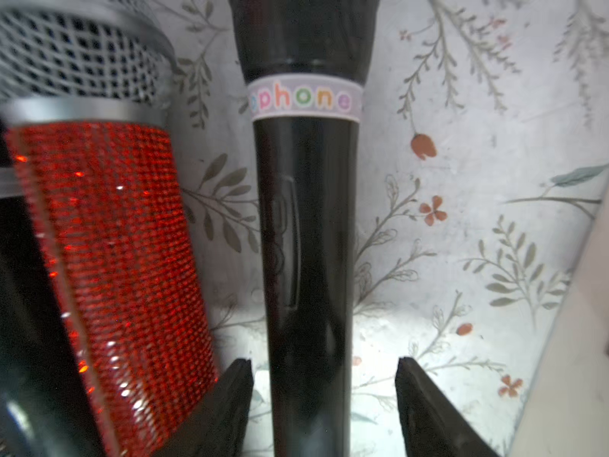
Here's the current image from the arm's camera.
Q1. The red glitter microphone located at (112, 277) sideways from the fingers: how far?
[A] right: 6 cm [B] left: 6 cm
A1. B

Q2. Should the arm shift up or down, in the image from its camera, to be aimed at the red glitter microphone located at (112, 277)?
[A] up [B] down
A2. A

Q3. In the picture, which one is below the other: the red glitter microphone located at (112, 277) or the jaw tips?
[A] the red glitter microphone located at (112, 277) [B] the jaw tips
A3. B

